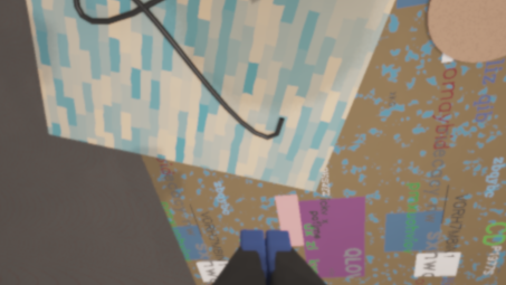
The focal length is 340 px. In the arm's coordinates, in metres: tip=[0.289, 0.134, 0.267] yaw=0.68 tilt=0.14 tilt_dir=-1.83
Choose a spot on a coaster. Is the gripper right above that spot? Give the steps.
Coaster: pixel (481, 1)
Spot straight below the gripper: (276, 71)
Offset right in the image ~ 0.141 m
Offset up in the image ~ 0.062 m
Image right, in the arm's axes = (cos(yaw), sin(yaw)) = (cos(0.68), sin(0.68)) = (0.778, 0.629)
Image up, in the arm's axes = (-sin(yaw), cos(yaw)) = (-0.629, 0.778)
Move = offset right * image right + offset up * image up = 0.141 * (0.778, 0.629) + 0.062 * (-0.629, 0.778) = (0.071, 0.137) m
Goal = tip + move = (0.289, 0.134) + (0.071, 0.137) = (0.360, 0.271) m
Distance to move = sqrt(0.071**2 + 0.137**2) = 0.154 m
Lined up (within 0.02 m)? 0.154 >= 0.02, so no
